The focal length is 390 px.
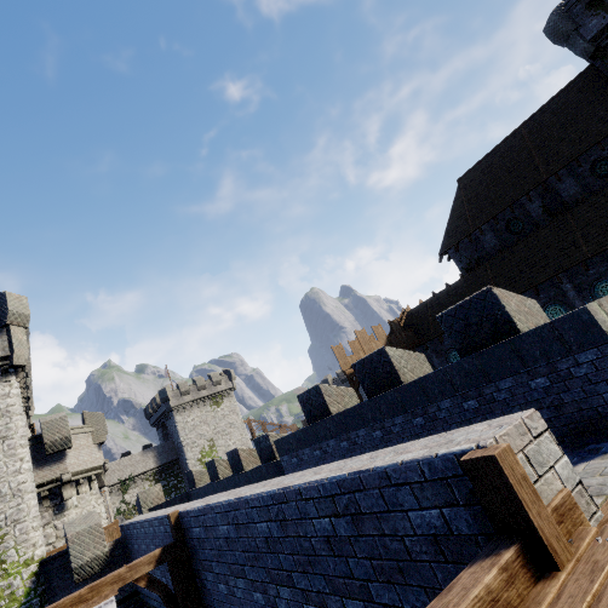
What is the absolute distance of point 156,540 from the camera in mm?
12672

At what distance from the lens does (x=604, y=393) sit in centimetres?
597

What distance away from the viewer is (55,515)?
2072 centimetres

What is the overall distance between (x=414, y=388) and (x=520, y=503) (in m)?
5.34

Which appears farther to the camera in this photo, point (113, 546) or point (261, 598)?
point (113, 546)

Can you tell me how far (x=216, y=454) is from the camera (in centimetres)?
5364

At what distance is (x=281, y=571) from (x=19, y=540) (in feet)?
53.3

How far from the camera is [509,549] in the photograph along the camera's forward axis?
120 inches

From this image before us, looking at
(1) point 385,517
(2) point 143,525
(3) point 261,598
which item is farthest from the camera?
(2) point 143,525

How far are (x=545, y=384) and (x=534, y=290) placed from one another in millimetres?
22649

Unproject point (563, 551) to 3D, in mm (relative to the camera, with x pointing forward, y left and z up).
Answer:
(3115, -1865, -1787)

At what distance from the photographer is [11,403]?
18.0m

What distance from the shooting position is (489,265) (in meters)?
30.0

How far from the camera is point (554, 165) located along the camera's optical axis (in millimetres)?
27097

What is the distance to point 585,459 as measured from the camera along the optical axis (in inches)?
217

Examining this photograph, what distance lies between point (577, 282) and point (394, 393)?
21871 millimetres

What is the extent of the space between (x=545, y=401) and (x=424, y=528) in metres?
3.65

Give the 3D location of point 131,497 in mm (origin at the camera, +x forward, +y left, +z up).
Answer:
(48687, 22042, -24237)

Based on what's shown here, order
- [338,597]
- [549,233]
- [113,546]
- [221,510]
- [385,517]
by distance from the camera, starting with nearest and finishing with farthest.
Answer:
[385,517] → [338,597] → [221,510] → [113,546] → [549,233]

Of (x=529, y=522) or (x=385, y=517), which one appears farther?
(x=385, y=517)

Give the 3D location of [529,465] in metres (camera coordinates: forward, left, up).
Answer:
(3.63, -1.93, -1.38)

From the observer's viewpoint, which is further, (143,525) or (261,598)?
(143,525)

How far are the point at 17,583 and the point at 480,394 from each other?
19666mm
